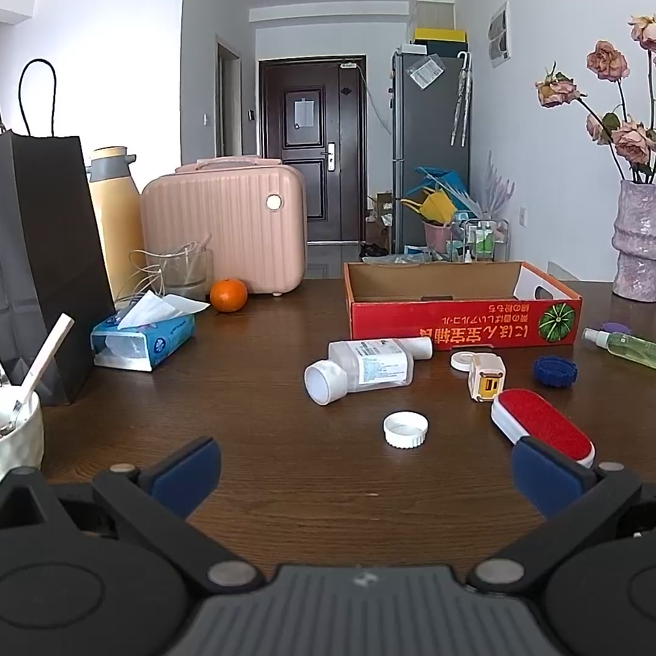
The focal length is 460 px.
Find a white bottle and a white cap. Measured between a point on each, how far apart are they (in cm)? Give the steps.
White bottle: at (356, 365), depth ≈ 49.2 cm
White cap: at (325, 380), depth ≈ 46.9 cm
Difference across the image ≈ 3.3 cm
Depth difference = 49.2 - 46.9 = 2.3 cm
Straight-line distance = √(difference across the image² + depth difference²) = √(3.3² + 2.3²) = 4.0 cm
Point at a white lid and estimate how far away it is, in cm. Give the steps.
Position in the image: (407, 429)
Opposite edges: (384, 430), (427, 430)
Size in the image = 427 - 384 = 43 px
True size ≈ 4.0 cm
Depth = focal length × true size / size in the image = 460 × 4.0 / 43 = 42.8 cm
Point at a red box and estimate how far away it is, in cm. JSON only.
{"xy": [454, 305], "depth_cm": 58.7}
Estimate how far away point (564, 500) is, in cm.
10.4
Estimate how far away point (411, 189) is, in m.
3.218
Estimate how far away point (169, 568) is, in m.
0.057
